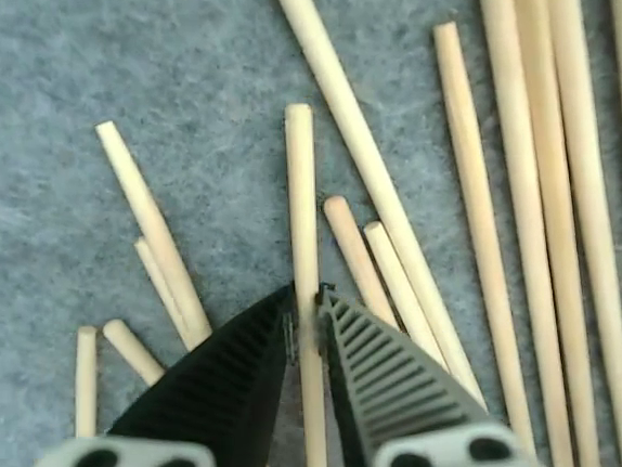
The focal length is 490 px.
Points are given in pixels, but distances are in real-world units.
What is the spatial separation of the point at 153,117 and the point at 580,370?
0.406 feet

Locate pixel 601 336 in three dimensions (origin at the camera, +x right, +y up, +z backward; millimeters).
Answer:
(74, -26, -124)

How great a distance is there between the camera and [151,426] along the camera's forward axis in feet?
0.275

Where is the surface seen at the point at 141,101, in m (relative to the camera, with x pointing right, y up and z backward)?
(-0.036, 0.028, -0.106)

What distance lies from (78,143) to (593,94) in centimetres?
11.0

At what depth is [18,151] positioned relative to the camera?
113 millimetres

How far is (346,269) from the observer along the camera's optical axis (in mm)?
123

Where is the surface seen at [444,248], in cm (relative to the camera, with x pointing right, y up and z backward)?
(3.2, -0.4, -11.8)

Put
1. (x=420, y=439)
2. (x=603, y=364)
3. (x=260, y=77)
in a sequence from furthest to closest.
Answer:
(x=603, y=364) > (x=260, y=77) > (x=420, y=439)

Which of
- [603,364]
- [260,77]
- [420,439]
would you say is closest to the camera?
[420,439]

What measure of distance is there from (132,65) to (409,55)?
57 mm

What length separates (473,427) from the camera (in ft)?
0.260

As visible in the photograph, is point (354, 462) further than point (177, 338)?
No

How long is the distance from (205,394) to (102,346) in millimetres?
60

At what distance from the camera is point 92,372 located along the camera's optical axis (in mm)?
142

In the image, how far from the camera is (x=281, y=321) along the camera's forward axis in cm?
11.2

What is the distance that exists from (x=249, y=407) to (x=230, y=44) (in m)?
0.071

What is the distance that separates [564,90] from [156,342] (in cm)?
11.7

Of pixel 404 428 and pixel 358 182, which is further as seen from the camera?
pixel 358 182

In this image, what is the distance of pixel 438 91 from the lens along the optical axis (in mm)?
101

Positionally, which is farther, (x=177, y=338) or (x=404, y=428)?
(x=177, y=338)

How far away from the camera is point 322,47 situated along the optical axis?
0.313 feet

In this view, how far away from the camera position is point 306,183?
4.29 inches
